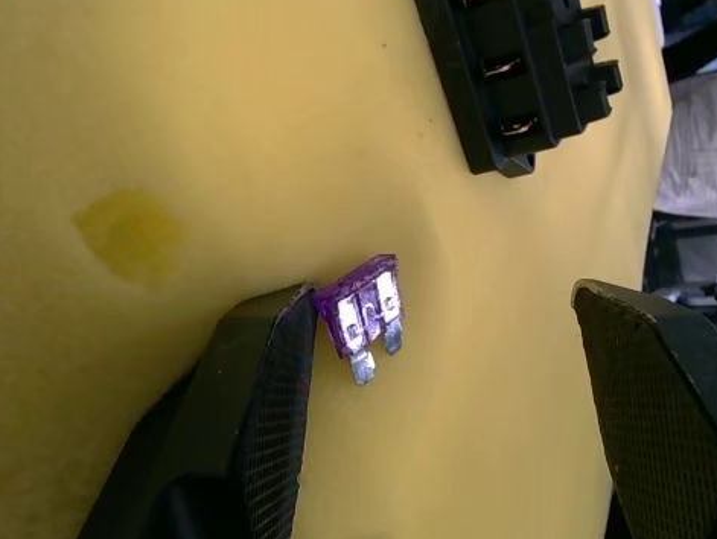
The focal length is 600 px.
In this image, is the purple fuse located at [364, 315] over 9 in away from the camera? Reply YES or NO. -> NO
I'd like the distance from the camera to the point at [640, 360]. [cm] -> 7.4 cm
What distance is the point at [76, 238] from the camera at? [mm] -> 70 mm
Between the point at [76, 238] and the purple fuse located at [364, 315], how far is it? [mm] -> 47 mm
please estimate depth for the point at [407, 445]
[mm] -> 114 mm
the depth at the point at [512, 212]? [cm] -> 17.7 cm
